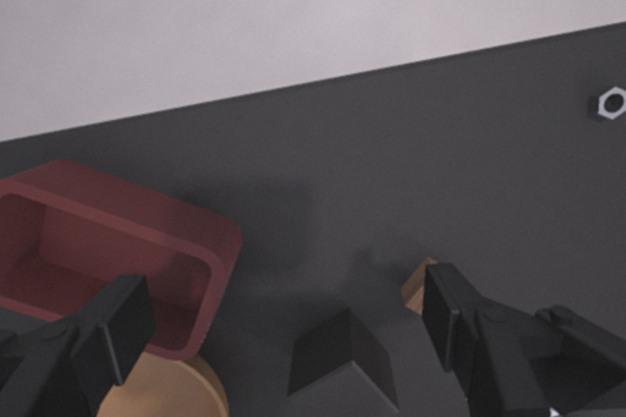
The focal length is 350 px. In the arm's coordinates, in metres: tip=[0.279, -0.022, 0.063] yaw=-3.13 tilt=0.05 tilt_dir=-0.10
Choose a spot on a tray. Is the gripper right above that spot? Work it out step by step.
Tray: pixel (88, 254)
Going straight down, the gripper lands at: (306, 195)
Offset right in the picture ≈ -0.123 m
Offset up in the picture ≈ -0.032 m
Picture right, in the arm's axes = (cos(yaw), sin(yaw)) = (cos(-3.13), sin(-3.13)) = (-1.000, -0.012)
Picture up, in the arm's axes = (-sin(yaw), cos(yaw)) = (0.012, -1.000)
Move = offset right × picture right + offset up × picture up = -0.123 × (-1.000, -0.012) + (-0.032) × (0.012, -1.000) = (0.123, 0.033) m
New position = tip + move = (0.279, -0.022) + (0.123, 0.033) = (0.402, 0.011) m
Distance to move = √(0.123² + 0.033²) = 0.127 m
Lined up (within 0.02 m)? 0.127 ≥ 0.02, so no
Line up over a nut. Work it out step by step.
Nut: pixel (614, 108)
Going straight down, the gripper lands at: (306, 195)
Offset right in the picture ≈ 0.147 m
Offset up in the picture ≈ 0.042 m
Picture right, in the arm's axes = (cos(yaw), sin(yaw)) = (cos(-3.13), sin(-3.13)) = (-1.000, -0.012)
Picture up, in the arm's axes = (-sin(yaw), cos(yaw)) = (0.012, -1.000)
Move = offset right × picture right + offset up × picture up = 0.147 × (-1.000, -0.012) + 0.042 × (0.012, -1.000) = (-0.146, -0.044) m
New position = tip + move = (0.279, -0.022) + (-0.146, -0.044) = (0.133, -0.066) m
Distance to move = √((-0.146)² + (-0.044)²) = 0.152 m
Lined up to begin with (within 0.02 m)? 0.152 ≥ 0.02, so no
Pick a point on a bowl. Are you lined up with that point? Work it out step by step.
Bowl: pixel (162, 412)
Going straight down, the gripper lands at: (306, 195)
Offset right in the picture ≈ -0.102 m
Offset up in the picture ≈ -0.149 m
Picture right, in the arm's axes = (cos(yaw), sin(yaw)) = (cos(-3.13), sin(-3.13)) = (-1.000, -0.012)
Picture up, in the arm's axes = (-sin(yaw), cos(yaw)) = (0.012, -1.000)
Move = offset right × picture right + offset up × picture up = -0.102 × (-1.000, -0.012) + (-0.149) × (0.012, -1.000) = (0.100, 0.150) m
New position = tip + move = (0.279, -0.022) + (0.100, 0.150) = (0.379, 0.128) m
Distance to move = √(0.100² + 0.150²) = 0.180 m
Lined up (within 0.02 m)? 0.180 ≥ 0.02, so no
